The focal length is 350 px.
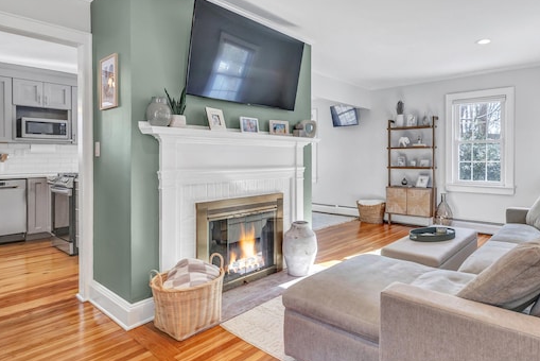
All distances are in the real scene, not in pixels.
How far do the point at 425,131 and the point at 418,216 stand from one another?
4.57 feet

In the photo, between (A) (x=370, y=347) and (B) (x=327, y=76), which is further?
(B) (x=327, y=76)

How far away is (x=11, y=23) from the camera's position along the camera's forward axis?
2.45m

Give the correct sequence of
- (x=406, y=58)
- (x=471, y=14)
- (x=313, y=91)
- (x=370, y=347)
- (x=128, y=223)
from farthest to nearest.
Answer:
(x=313, y=91) → (x=406, y=58) → (x=471, y=14) → (x=128, y=223) → (x=370, y=347)

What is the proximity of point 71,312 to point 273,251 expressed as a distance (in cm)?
166

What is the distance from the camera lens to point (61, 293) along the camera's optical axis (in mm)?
3080

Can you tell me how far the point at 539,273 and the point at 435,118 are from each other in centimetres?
471

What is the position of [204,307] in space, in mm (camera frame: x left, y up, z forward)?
(413, -809, 2310)

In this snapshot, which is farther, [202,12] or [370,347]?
[202,12]

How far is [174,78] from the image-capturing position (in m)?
2.65

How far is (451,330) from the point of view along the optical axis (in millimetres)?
1188

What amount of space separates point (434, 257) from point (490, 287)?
1310 millimetres

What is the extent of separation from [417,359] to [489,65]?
4.66 metres

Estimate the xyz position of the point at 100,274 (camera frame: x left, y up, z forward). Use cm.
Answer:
(128, -71, 281)

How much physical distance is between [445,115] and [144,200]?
4.71 m

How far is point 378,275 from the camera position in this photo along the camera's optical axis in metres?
1.97

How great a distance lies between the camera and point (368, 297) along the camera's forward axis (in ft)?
5.55

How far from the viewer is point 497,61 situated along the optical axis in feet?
14.3

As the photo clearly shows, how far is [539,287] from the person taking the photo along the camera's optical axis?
1.19 m

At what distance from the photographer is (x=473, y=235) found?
3172 mm

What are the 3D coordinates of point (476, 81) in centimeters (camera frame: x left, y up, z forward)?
(-307, 147, 502)

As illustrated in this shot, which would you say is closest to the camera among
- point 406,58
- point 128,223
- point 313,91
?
point 128,223

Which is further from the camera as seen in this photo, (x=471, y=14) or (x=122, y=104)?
(x=471, y=14)
